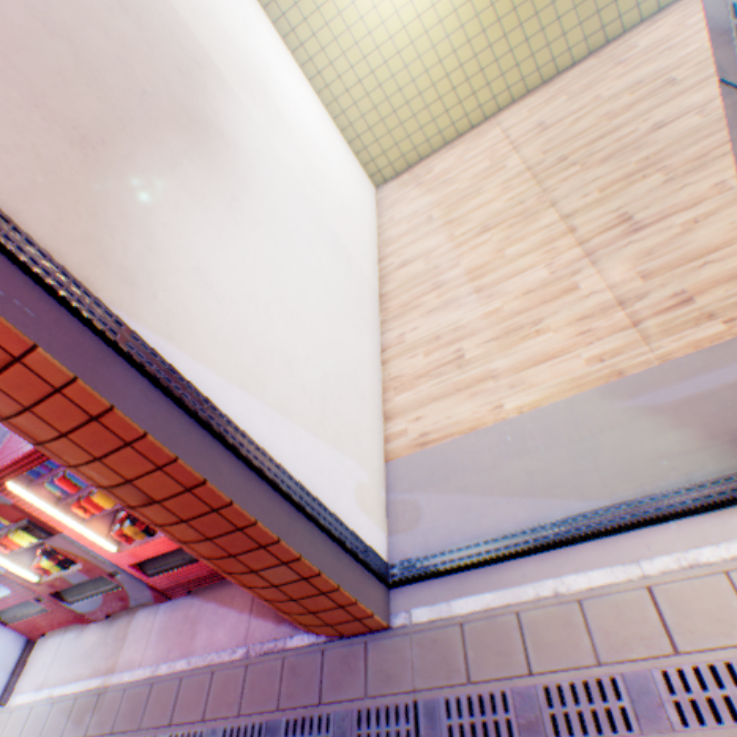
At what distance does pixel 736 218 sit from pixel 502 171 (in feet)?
10.6

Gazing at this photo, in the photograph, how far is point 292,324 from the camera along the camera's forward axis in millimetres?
3928

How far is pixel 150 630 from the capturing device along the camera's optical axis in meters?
4.52

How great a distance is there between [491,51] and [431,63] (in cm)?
88

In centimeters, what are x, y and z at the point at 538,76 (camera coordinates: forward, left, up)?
(799, -255, 447)

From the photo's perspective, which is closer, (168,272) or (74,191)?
(74,191)

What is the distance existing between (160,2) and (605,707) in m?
5.86

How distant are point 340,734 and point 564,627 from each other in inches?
58.2

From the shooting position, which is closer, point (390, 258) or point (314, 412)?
point (314, 412)

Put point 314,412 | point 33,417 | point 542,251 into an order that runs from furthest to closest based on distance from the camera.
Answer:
point 542,251 → point 314,412 → point 33,417

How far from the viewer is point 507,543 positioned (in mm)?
3274

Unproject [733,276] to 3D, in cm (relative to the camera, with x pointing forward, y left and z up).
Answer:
(387, -254, 65)

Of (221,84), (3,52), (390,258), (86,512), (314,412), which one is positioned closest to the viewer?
(3,52)

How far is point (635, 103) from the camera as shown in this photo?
622cm

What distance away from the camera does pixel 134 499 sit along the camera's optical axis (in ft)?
8.20

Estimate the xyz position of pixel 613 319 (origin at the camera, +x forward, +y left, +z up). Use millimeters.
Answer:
(4180, -1877, 387)

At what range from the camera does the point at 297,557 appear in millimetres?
2807

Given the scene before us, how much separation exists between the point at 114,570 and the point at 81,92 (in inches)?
149

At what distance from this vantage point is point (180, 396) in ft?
7.82

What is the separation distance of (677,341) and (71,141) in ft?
13.2

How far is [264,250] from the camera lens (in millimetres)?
4017

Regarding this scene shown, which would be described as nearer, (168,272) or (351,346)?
(168,272)

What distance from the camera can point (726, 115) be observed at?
2.01m
